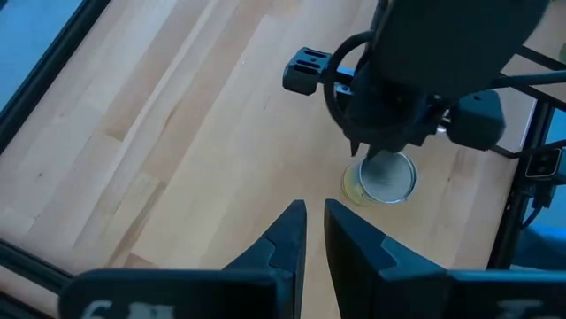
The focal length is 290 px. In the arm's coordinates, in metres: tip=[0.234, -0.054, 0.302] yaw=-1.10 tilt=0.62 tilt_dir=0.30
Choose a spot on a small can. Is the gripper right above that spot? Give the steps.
Small can: at (380, 177)
Going straight down, the gripper lands at: (267, 231)
Gap right in the image: about 0.130 m
Gap up in the image: about 0.061 m
Image right, in the arm's axes = (cos(yaw), sin(yaw)) = (cos(-1.10), sin(-1.10)) = (0.454, -0.891)
Image up, in the arm's axes = (-sin(yaw), cos(yaw)) = (0.891, 0.454)
Move = gap right * image right + gap up * image up = 0.130 * (0.454, -0.891) + 0.061 * (0.891, 0.454) = (0.113, -0.088) m
Target = tip + move = (0.234, -0.054) + (0.113, -0.088) = (0.347, -0.142) m
Length of the move = sqrt(0.113^2 + (-0.088)^2) = 0.143 m
Lined up (within 0.02 m)? 0.143 >= 0.02, so no
